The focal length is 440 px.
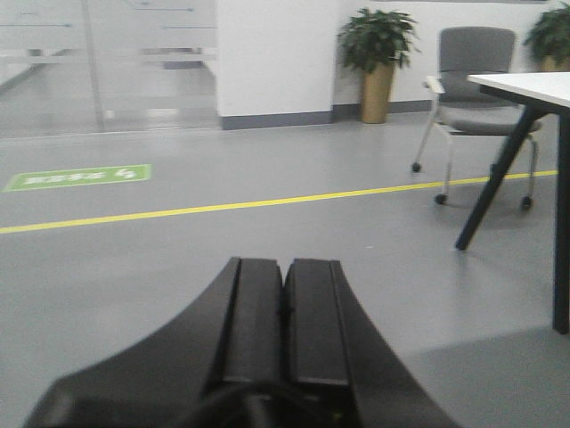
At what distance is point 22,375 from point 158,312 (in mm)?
427

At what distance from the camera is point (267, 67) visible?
11.910 feet

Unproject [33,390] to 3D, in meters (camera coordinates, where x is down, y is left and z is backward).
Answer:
(0.561, 0.692, -1.272)

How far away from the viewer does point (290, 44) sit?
360.9 centimetres

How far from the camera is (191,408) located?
6.6cm

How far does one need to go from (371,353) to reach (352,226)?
2116mm

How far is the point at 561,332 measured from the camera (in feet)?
4.717

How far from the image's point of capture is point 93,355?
4.580 ft

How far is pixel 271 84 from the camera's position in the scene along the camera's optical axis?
366.2 centimetres

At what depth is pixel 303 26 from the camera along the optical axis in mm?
3627

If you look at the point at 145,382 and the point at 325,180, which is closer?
the point at 145,382

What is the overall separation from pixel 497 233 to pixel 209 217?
1379 mm

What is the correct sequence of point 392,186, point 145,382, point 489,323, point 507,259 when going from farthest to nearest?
point 392,186, point 507,259, point 489,323, point 145,382

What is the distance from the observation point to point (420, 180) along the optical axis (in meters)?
2.683

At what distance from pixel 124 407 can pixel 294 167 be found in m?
2.926

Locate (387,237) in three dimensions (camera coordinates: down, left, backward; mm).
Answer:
(197, -529, -2056)

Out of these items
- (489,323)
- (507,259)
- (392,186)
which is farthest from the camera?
(392,186)

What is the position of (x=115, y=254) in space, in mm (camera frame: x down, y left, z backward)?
(252, 677, -1883)

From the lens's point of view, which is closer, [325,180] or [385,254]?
[385,254]

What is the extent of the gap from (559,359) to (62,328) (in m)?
1.575

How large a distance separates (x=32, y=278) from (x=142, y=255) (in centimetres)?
41.5

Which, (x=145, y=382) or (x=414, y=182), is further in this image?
(x=414, y=182)

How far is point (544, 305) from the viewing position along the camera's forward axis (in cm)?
155.1
